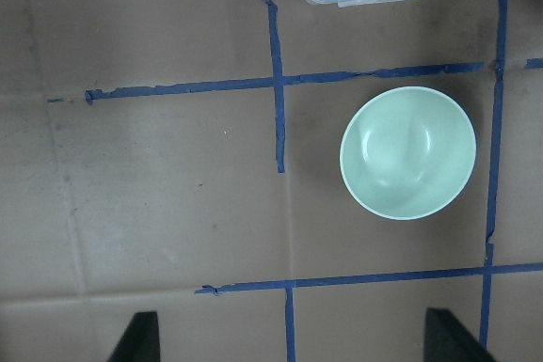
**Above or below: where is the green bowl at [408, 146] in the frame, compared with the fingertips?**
Above.

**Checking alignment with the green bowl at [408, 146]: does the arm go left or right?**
Right.

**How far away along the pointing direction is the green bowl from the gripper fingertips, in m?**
0.325 meters.

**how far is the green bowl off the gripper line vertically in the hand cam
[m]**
Up by 0.046 meters.

